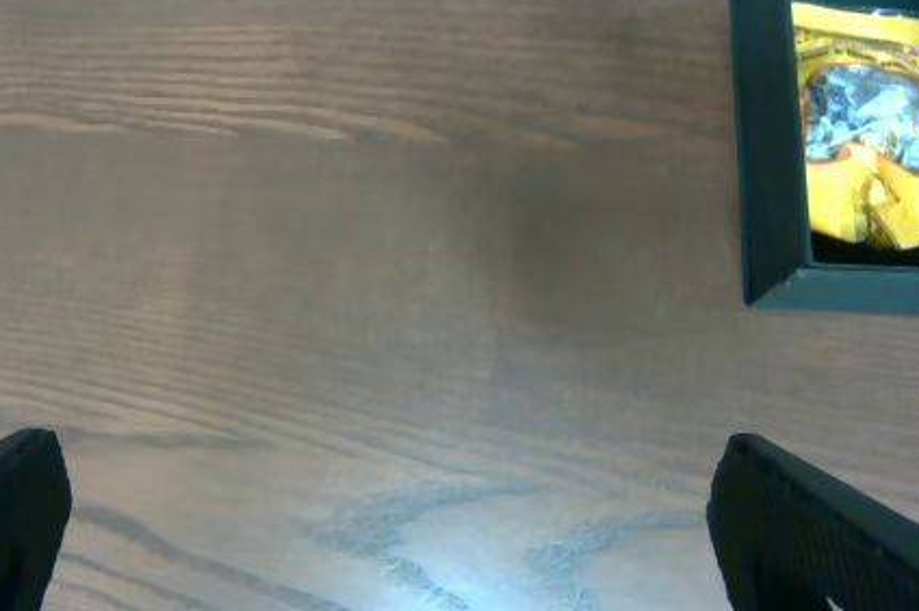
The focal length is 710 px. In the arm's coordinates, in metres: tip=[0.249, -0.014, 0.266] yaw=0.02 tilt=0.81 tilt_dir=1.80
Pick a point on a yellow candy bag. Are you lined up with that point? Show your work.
Yellow candy bag: pixel (889, 68)
Where the gripper would land if it went straight down: (495, 467)
Offset right in the picture ≈ 0.192 m
Offset up in the picture ≈ 0.177 m
Picture right, in the arm's axes = (cos(yaw), sin(yaw)) = (cos(0.02), sin(0.02)) = (1.000, 0.020)
Picture up, in the arm's axes = (-sin(yaw), cos(yaw)) = (-0.020, 1.000)
Move = offset right × picture right + offset up × picture up = 0.192 × (1.000, 0.020) + 0.177 × (-0.020, 1.000) = (0.188, 0.181) m
Goal = tip + move = (0.249, -0.014) + (0.188, 0.181) = (0.437, 0.167) m
Distance to move = √(0.188² + 0.181²) = 0.261 m
Lined up (within 0.02 m)? 0.261 ≥ 0.02, so no
